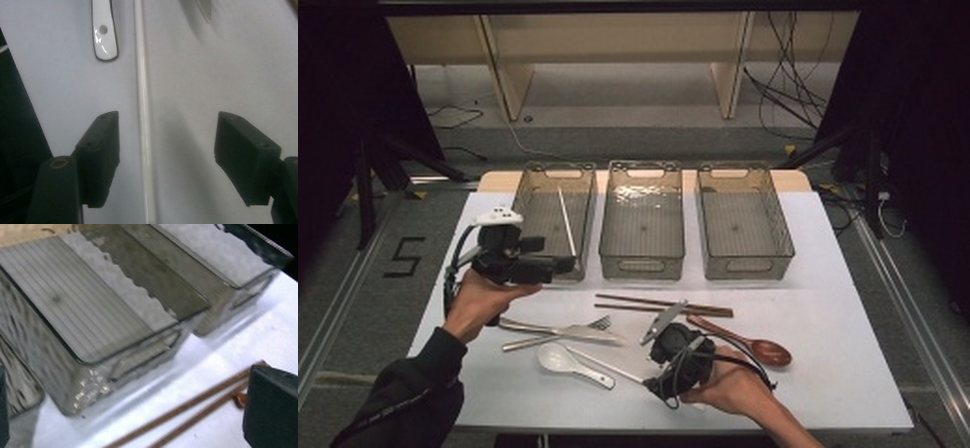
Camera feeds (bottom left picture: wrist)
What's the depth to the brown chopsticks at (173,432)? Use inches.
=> 11.2 inches
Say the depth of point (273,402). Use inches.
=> 3.4 inches
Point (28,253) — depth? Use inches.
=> 15.1 inches
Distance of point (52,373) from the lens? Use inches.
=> 9.5 inches
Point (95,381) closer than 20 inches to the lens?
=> yes
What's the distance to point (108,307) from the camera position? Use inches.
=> 14.4 inches
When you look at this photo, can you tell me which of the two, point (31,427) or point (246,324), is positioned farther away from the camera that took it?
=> point (246,324)
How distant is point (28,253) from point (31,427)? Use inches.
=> 10.3 inches
